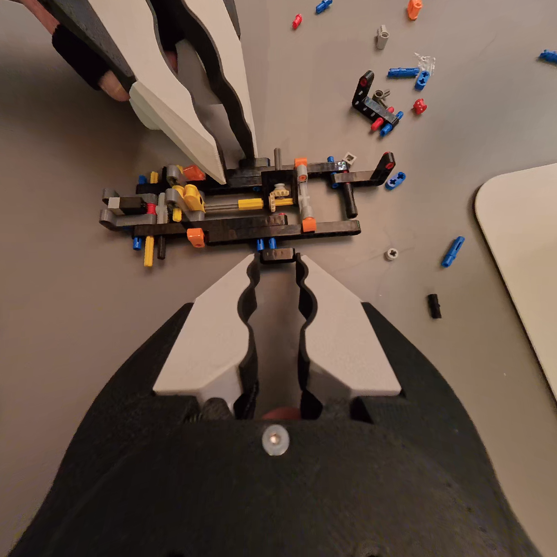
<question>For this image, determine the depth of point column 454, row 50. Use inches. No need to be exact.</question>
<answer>Roughly 8 inches</answer>
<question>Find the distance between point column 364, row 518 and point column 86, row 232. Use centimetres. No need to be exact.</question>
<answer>Roughly 21 centimetres</answer>
